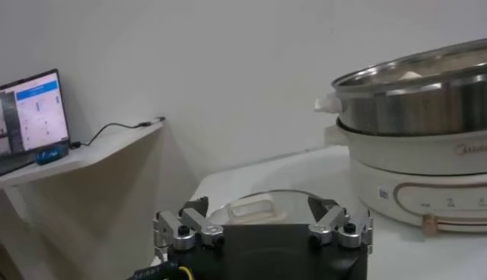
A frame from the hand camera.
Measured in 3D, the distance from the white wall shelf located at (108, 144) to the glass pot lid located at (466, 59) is seventy-six centimetres.
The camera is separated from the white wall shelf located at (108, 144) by sixty centimetres.
